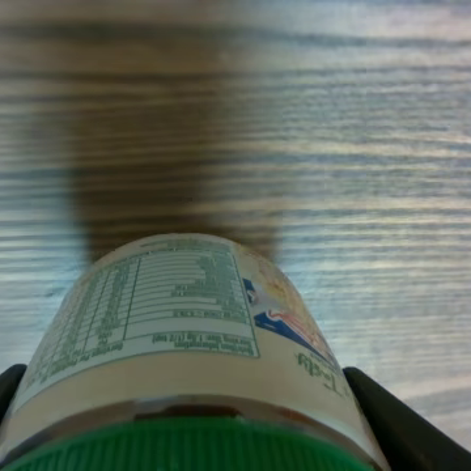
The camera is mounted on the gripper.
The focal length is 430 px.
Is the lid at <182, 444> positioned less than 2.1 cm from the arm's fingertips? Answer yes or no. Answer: no
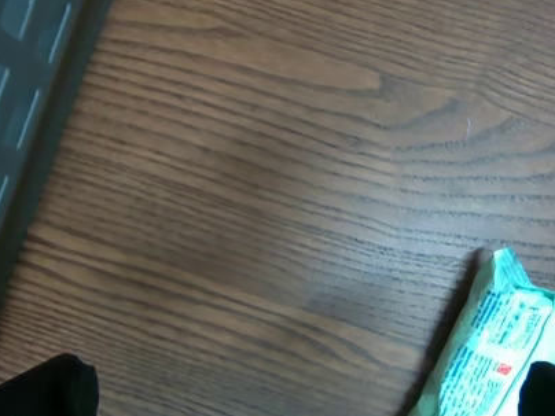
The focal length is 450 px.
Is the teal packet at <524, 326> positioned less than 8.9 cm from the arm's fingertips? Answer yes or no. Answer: no
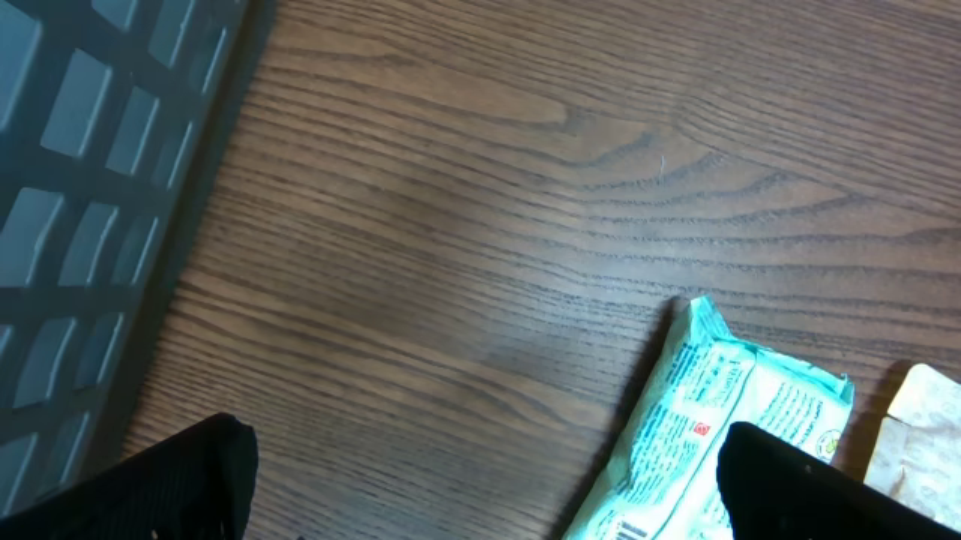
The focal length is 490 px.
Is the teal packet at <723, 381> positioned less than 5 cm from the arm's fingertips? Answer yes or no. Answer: no
